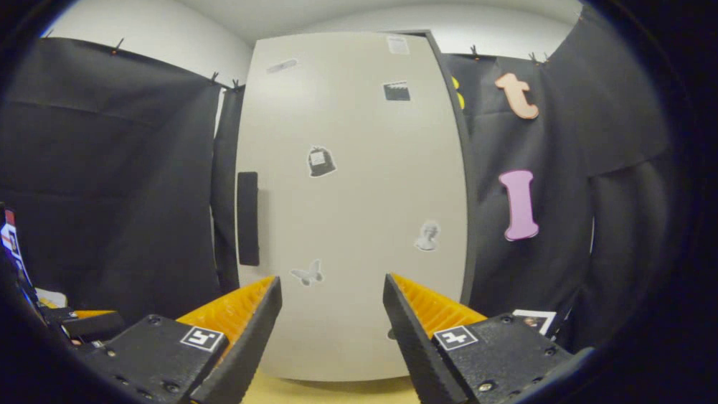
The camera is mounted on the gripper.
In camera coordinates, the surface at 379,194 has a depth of 34 centimeters.
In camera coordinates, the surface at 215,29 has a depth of 106 centimeters.
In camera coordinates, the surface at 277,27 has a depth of 124 centimeters.
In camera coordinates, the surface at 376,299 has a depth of 33 centimeters.
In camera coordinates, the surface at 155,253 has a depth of 62 centimeters.
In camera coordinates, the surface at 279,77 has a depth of 35 centimeters.
